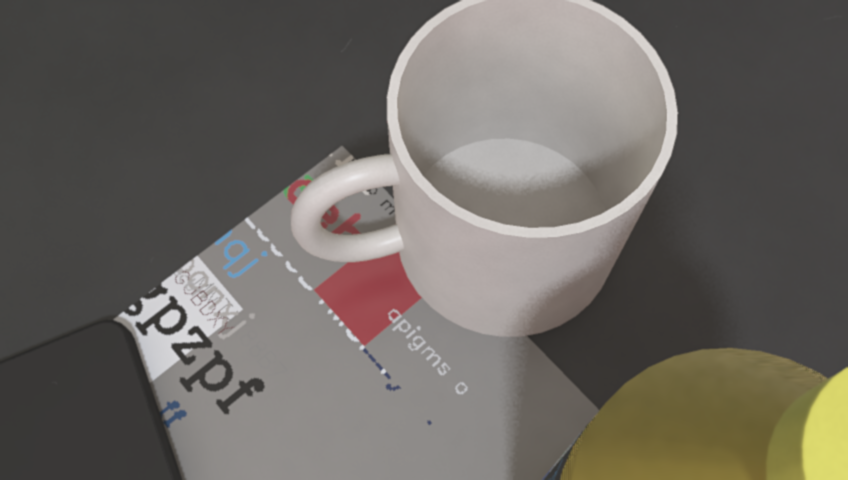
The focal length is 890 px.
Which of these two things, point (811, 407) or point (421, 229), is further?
point (421, 229)

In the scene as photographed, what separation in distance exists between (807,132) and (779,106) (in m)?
0.02

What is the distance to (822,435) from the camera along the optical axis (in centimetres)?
11.1

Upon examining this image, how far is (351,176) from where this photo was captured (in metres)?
0.27

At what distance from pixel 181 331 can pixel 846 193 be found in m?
0.27

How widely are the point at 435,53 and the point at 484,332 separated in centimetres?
10.9

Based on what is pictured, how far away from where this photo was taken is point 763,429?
0.14m

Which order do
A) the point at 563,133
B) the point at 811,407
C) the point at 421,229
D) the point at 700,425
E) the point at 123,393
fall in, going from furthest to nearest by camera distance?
the point at 563,133 → the point at 123,393 → the point at 421,229 → the point at 700,425 → the point at 811,407

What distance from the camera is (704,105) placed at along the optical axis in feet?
1.25

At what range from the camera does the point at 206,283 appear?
349 millimetres

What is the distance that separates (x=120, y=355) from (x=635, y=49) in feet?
0.70

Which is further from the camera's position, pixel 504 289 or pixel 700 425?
pixel 504 289

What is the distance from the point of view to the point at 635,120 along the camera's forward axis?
0.985ft

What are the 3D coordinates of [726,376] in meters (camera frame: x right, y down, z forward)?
(0.055, 0.025, 0.161)

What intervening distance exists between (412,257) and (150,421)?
0.11 metres

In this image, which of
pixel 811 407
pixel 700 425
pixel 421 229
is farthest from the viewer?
pixel 421 229

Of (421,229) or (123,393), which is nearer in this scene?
(421,229)

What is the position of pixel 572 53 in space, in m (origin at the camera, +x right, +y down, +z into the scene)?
(0.051, -0.064, 0.306)

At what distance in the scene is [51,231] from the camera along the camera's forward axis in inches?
14.14

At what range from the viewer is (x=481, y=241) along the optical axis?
0.26 metres

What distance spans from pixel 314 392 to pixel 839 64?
0.27 metres

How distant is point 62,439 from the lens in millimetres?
318

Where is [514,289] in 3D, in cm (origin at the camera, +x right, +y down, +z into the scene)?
(3.0, 1.6, 29.1)
